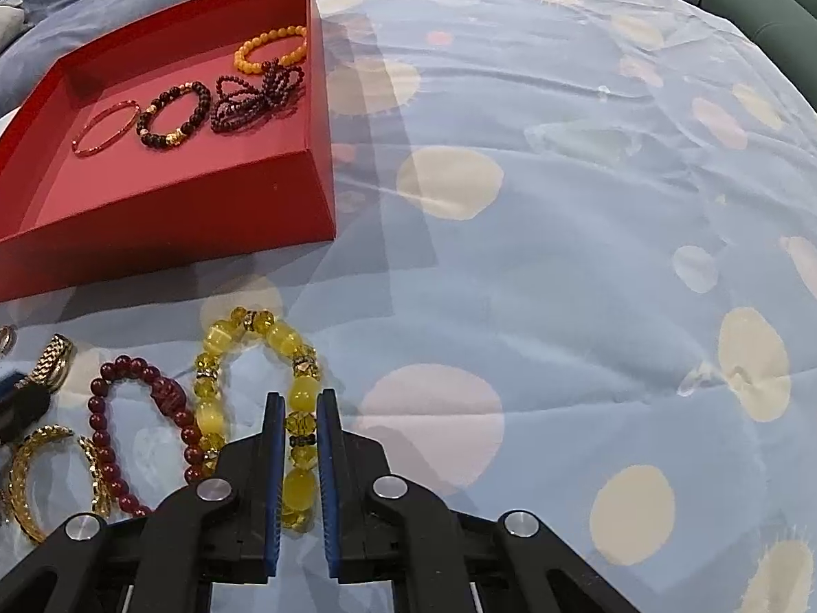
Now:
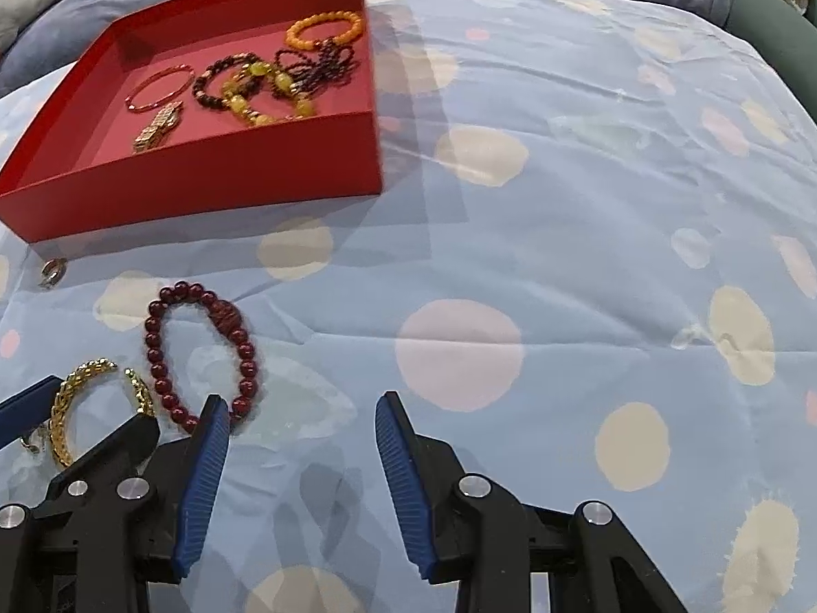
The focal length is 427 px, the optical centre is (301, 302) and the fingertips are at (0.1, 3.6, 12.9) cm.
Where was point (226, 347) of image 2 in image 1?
[171, 428]
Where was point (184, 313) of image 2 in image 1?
[127, 391]
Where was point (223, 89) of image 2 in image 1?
[167, 126]
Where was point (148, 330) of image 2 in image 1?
[92, 411]
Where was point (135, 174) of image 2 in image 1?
[77, 231]
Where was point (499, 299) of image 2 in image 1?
[474, 358]
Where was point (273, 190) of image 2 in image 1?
[218, 242]
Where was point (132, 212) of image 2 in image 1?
[78, 272]
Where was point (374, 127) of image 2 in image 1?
[317, 164]
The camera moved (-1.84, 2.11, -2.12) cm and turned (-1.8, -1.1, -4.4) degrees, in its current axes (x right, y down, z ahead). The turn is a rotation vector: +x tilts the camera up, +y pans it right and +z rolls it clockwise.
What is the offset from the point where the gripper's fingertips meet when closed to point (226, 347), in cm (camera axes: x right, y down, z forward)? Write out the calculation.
Match in image 1: (171, 428)
Lens distortion: too large to triangulate
Depth ≈ 17.7 cm
Right of the camera = (x - centre x) × depth / focal length = (226 - 301) × 17.7 / 427 = -3.1 cm
Down from the camera = (y - centre y) × depth / focal length = (347 - 302) × 17.7 / 427 = 1.9 cm
Offset = (right, down, depth) - fingertips = (-3.1, 1.9, 17.7) - (0.1, 3.6, 12.9) = (-3.2, -1.7, 4.8) cm
Would closing now pinch that exact spot? no
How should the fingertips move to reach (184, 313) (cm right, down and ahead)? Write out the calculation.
Match in image 1: (127, 391)
Lens distortion: too large to triangulate
Depth ≈ 19.0 cm
Right of the camera = (x - centre x) × depth / focal length = (184 - 301) × 19.0 / 427 = -5.2 cm
Down from the camera = (y - centre y) × depth / focal length = (313 - 302) × 19.0 / 427 = 0.5 cm
Offset = (right, down, depth) - fingertips = (-5.2, 0.5, 19.0) - (0.1, 3.6, 12.9) = (-5.3, -3.1, 6.1) cm
Would closing now pinch that exact spot? no
